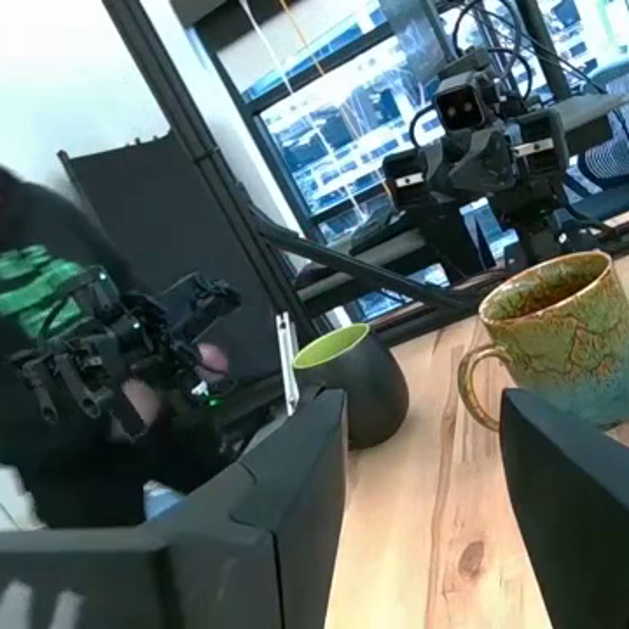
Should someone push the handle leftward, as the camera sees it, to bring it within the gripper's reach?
Yes.
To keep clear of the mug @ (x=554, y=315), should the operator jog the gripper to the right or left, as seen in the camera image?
Left.
